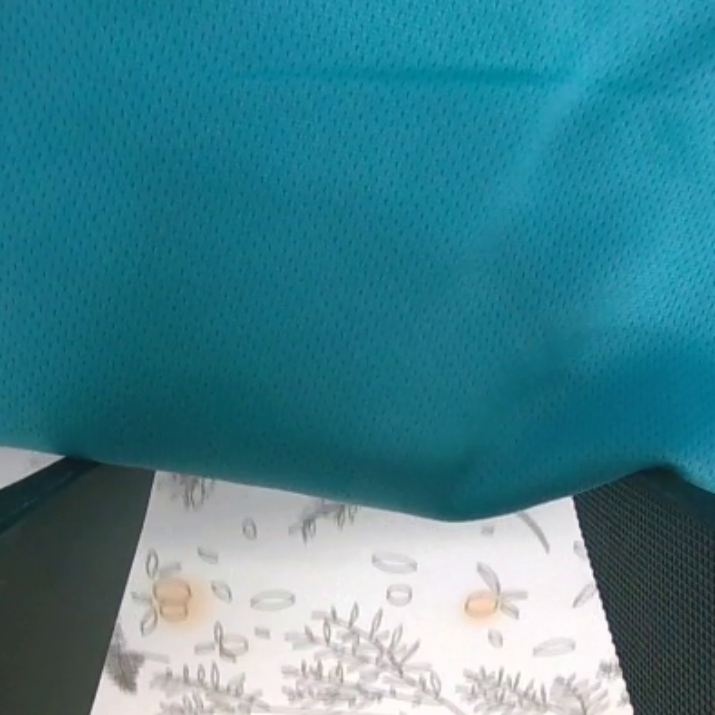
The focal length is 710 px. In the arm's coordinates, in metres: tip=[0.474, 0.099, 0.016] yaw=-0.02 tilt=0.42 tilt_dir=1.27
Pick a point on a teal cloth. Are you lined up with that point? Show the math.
Teal cloth: at (467, 216)
Spot straight below the gripper: (354, 444)
Error right in the picture: about 0.018 m
Error up in the picture: about 0.051 m
Picture right, in the arm's axes = (cos(yaw), sin(yaw)) = (cos(-0.02), sin(-0.02)) = (1.000, -0.020)
Picture up, in the arm's axes = (-sin(yaw), cos(yaw)) = (0.020, 1.000)
Move = error right * picture right + error up * picture up = 0.018 * (1.000, -0.020) + 0.051 * (0.020, 1.000) = (0.019, 0.051) m
New position = tip + move = (0.474, 0.099) + (0.019, 0.051) = (0.493, 0.150) m
Length of the move = sqrt(0.019^2 + 0.051^2) = 0.054 m
Lined up (within 0.02 m)? 0.054 >= 0.02, so no
